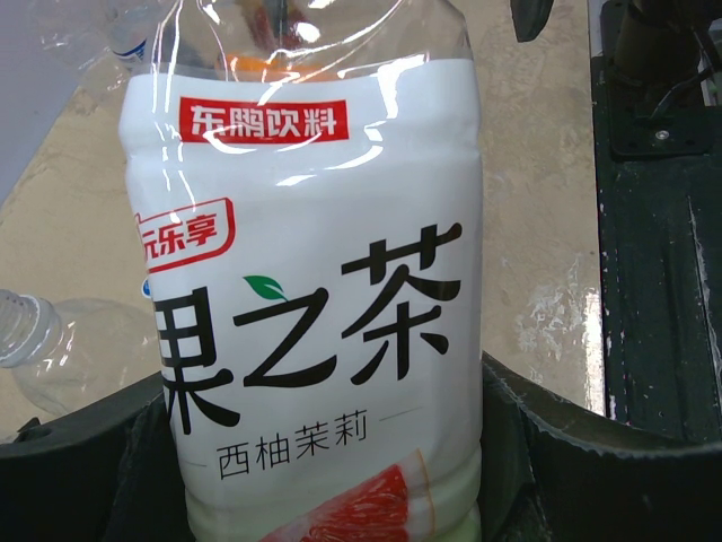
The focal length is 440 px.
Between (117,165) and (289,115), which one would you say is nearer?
(289,115)

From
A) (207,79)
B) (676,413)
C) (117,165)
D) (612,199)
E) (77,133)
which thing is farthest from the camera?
(77,133)

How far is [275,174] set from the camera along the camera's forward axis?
70mm

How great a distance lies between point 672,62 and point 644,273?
0.181 meters

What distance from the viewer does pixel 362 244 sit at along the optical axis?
73mm

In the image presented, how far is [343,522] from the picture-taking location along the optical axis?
0.085 metres

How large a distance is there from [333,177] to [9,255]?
2.012ft

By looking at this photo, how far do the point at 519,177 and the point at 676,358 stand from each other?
185 millimetres

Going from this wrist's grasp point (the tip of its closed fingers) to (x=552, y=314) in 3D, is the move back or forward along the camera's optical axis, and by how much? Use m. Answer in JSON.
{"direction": "forward", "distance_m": 0.176}

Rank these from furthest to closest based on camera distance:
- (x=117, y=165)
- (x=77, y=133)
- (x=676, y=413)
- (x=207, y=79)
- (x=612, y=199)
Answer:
(x=77, y=133) → (x=117, y=165) → (x=612, y=199) → (x=676, y=413) → (x=207, y=79)

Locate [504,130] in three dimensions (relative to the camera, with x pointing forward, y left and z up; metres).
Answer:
(0.412, -0.129, 0.136)

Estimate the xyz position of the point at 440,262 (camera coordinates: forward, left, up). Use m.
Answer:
(0.077, -0.013, 0.002)

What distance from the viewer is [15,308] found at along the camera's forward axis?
0.185m

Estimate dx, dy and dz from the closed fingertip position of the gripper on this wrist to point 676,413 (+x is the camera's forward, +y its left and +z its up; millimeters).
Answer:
(123, -201, -63)

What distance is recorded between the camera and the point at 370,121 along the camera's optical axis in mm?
71

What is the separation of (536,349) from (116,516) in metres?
0.291

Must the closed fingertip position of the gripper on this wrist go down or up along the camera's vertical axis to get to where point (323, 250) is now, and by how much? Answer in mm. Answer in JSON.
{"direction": "up", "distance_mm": 28}

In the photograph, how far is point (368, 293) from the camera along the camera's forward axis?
0.247 feet

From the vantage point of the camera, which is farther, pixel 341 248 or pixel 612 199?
pixel 612 199

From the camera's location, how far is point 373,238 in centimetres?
7.3

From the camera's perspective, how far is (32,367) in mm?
190

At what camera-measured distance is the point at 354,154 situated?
71mm

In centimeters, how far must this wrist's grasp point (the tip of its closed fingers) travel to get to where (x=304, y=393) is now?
7.1

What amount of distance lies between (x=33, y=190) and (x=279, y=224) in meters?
0.657

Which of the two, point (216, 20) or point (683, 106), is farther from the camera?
point (683, 106)

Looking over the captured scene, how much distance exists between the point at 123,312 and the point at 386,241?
0.211 metres

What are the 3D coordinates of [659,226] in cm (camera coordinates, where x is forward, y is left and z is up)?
(32.8, -21.9, 3.6)
